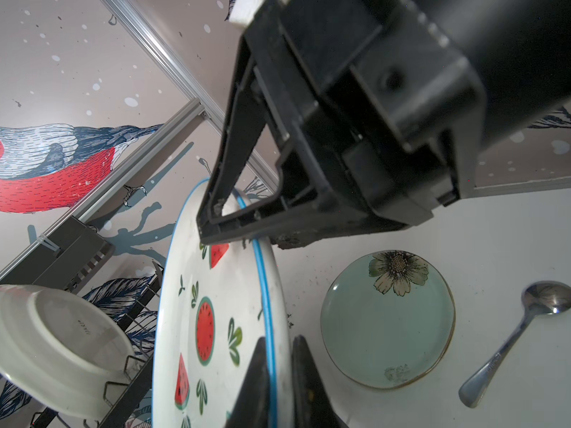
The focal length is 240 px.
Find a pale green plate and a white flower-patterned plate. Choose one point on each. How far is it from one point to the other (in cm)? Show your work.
Pale green plate: at (387, 321), depth: about 35.3 cm
White flower-patterned plate: at (220, 293), depth: about 15.3 cm
Gap in the image plane: about 22.2 cm
Depth gap = 35.3 - 15.3 = 20.0 cm
Total distance = sqrt(gap in the image plane^2 + depth gap^2) = sqrt(22.2^2 + 20.0^2) = 29.9 cm
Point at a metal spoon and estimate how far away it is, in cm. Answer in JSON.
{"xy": [549, 297], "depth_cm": 26.5}
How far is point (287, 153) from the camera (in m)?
0.065
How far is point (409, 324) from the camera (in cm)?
33.1
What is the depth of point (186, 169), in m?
0.664
